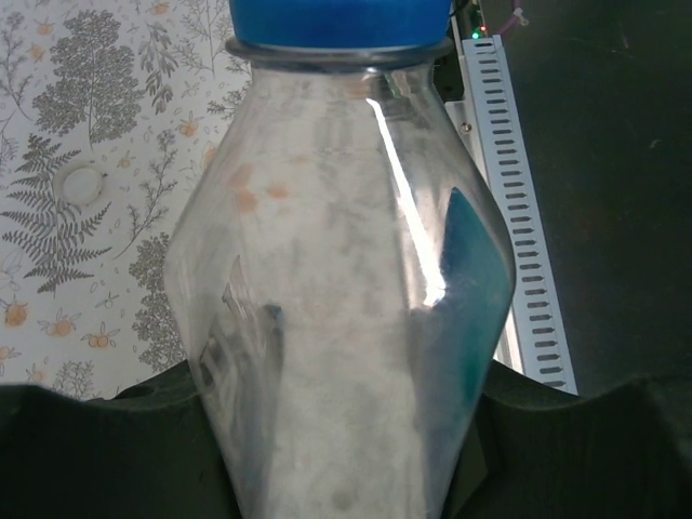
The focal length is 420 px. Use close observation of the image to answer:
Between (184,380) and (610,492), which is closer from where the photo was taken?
(610,492)

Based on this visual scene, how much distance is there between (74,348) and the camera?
1.157 feet

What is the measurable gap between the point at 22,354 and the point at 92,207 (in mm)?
137

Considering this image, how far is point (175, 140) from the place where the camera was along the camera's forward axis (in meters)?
0.399

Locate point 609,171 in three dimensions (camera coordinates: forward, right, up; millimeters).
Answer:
(391, 249, 83)

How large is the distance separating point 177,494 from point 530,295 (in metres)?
0.352

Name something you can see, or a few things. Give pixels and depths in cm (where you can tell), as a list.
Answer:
- white cap (81, 184): 38.8 cm
- clear bottle (335, 281)

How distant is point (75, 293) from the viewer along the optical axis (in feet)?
1.194

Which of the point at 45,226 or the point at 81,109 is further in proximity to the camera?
the point at 81,109

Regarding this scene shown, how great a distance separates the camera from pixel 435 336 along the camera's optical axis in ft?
0.195

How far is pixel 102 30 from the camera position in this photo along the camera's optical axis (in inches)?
16.90

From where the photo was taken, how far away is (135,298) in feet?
1.190

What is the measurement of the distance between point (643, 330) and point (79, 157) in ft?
1.735

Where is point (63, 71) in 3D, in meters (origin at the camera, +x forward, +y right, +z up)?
(0.417, -0.278, 0.188)

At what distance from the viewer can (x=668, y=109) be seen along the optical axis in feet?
1.335

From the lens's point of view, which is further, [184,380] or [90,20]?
[90,20]

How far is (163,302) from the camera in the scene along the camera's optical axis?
362 millimetres
